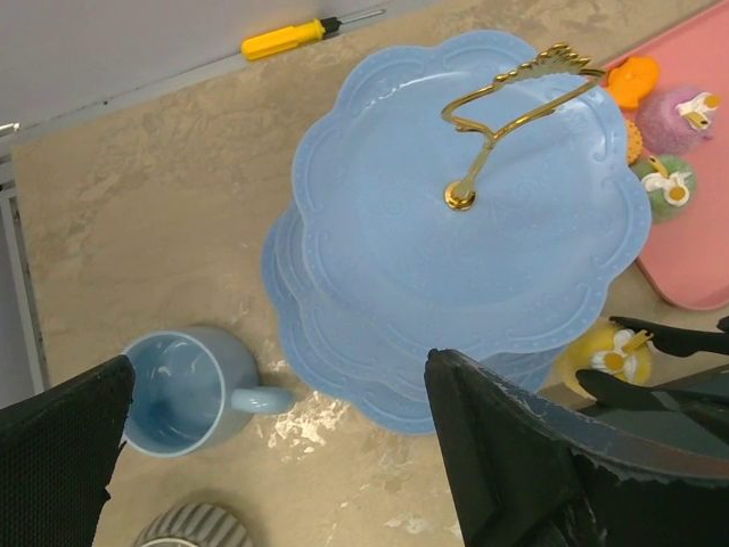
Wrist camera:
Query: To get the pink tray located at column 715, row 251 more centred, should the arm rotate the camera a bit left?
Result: no
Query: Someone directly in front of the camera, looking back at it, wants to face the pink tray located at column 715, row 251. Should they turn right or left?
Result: left
